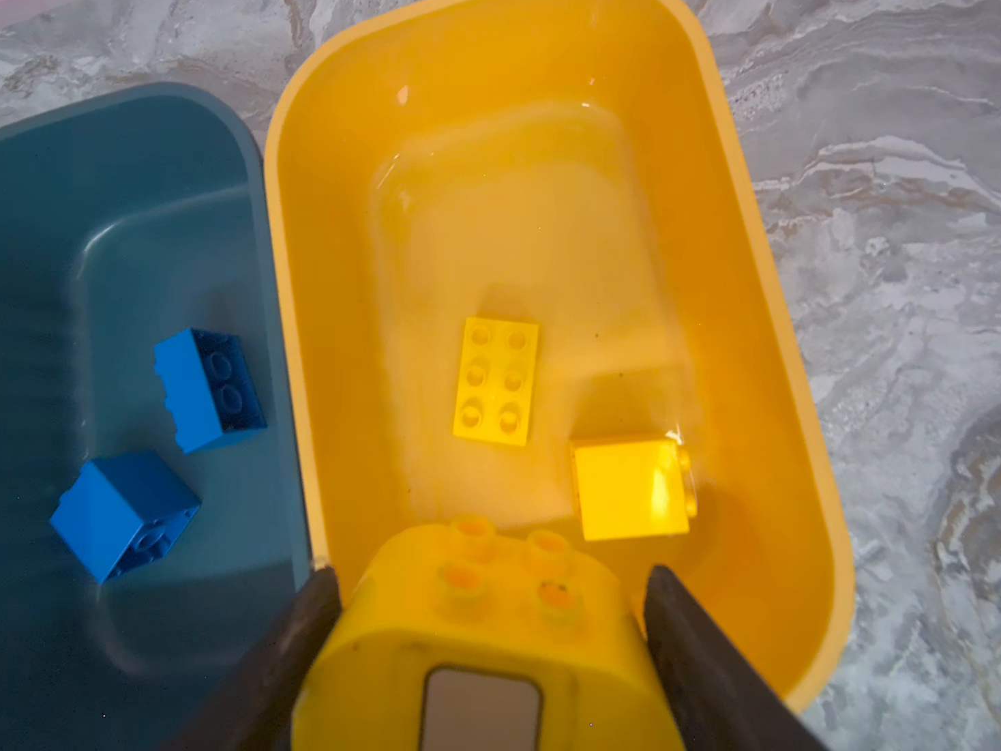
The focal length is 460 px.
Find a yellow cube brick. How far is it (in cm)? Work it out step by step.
Position in the image: (629, 488)
Opposite edges: (577, 493), (684, 483)
Span in the image = sqrt((684 - 577)^2 + (493 - 483)^2) = 107 px
Actual span: about 3.9 cm
Distance = focal length * actual span / span in the image = 460 * 3.9 / 107 = 16.8 cm
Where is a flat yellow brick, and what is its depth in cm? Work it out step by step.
Position in the image: (498, 380)
Opposite edges: (458, 377), (533, 386)
Span in the image = sqrt((533 - 458)^2 + (386 - 377)^2) = 76 px
Actual span: about 3.2 cm
Distance = focal length * actual span / span in the image = 460 * 3.2 / 76 = 19.4 cm
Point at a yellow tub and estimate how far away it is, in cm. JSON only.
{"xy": [753, 215], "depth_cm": 14.5}
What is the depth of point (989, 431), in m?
0.188
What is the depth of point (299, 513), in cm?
15.4
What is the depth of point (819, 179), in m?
0.208
